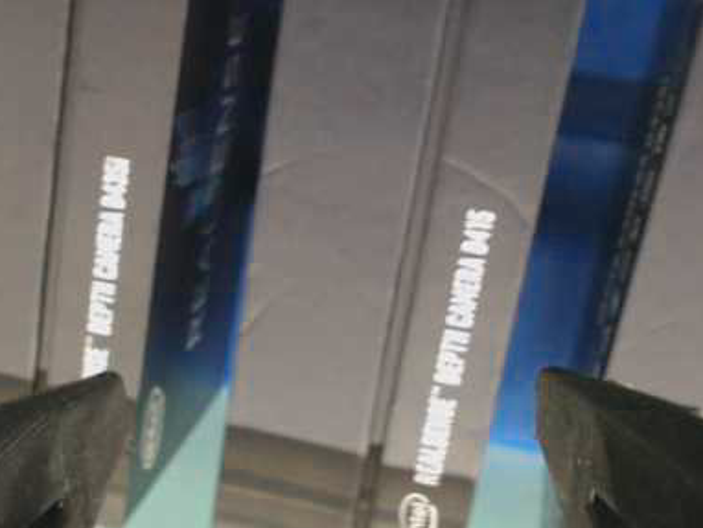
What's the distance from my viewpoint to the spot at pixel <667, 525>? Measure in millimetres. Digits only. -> 117
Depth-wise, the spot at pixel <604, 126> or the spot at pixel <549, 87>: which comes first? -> spot at pixel <549, 87>
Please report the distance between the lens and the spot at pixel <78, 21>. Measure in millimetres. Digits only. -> 237
